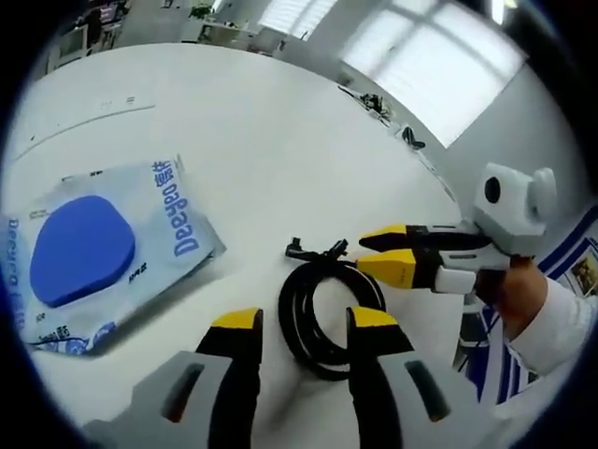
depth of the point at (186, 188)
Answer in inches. It's roughly 4.7 inches from the lens.
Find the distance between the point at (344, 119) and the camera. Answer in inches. I'd estimate 20.3 inches.
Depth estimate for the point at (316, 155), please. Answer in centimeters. 29.3 centimeters.
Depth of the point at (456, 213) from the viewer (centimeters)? Maybe 77.1 centimeters.
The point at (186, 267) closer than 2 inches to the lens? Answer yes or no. No.
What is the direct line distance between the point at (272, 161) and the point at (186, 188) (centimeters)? Close to 12.8 centimeters.
